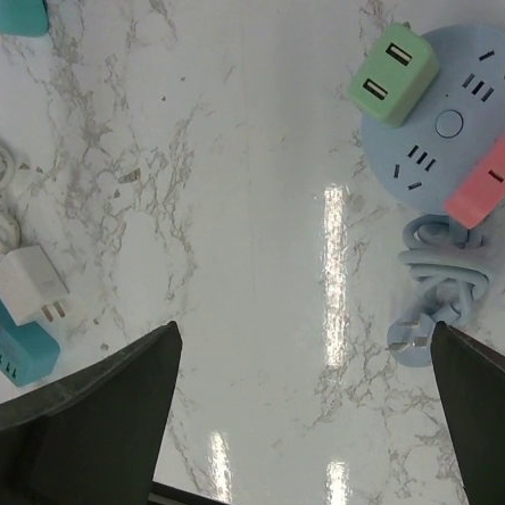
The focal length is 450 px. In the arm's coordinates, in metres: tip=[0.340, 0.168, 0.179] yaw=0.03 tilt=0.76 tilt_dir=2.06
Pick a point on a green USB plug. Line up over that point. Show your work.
Green USB plug: at (399, 67)
Spot straight below the gripper: (401, 259)
Offset right in the image: about 0.011 m
Offset up in the image: about 0.102 m
Image right, in the arm's axes = (cos(yaw), sin(yaw)) = (cos(0.03), sin(0.03)) = (1.000, 0.030)
Image up, in the arm's axes = (-sin(yaw), cos(yaw)) = (-0.030, 1.000)
Move = offset right * image right + offset up * image up = 0.011 * (1.000, 0.030) + 0.102 * (-0.030, 1.000) = (0.008, 0.102) m
Goal = tip + move = (0.340, 0.168) + (0.008, 0.102) = (0.348, 0.270) m
Length of the move = sqrt(0.008^2 + 0.102^2) = 0.102 m
Lined up before moving (within 0.02 m)? 0.102 >= 0.02, so no
